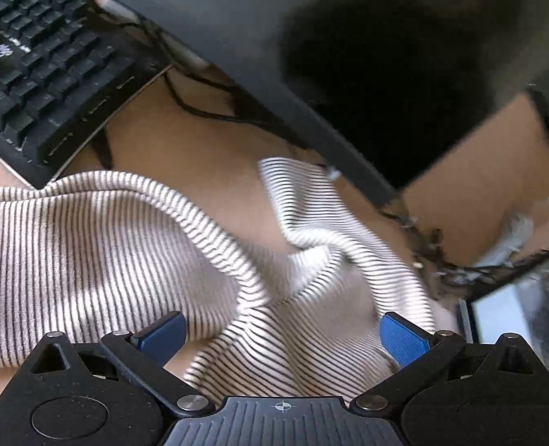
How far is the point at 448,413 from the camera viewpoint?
46mm

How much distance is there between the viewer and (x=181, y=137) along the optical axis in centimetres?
24.1

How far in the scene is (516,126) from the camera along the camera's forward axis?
1.014 ft

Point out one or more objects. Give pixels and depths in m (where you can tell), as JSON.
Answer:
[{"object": "black keyboard", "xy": [32, 62]}, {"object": "white garment", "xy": [90, 253]}, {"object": "tan bench", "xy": [200, 135], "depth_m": 0.259}]

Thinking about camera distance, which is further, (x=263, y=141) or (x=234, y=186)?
(x=263, y=141)

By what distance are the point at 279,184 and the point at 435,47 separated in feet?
0.61

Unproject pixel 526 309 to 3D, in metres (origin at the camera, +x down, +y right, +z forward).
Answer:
(0.125, 0.376, 0.310)

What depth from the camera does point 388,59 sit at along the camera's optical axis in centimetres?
15.4

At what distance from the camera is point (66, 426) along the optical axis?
1.55 inches

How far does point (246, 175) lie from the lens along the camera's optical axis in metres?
0.27

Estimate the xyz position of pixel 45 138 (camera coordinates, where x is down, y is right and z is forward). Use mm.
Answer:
(-47, -124, 121)

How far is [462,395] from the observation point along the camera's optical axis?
0.05m

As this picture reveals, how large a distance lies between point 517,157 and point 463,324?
11.05 inches

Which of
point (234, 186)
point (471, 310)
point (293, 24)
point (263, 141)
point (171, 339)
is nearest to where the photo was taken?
point (171, 339)

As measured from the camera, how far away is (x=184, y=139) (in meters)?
0.24

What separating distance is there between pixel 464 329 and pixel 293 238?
35.4 cm

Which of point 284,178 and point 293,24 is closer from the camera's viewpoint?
point 293,24

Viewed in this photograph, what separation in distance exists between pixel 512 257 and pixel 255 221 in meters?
0.46
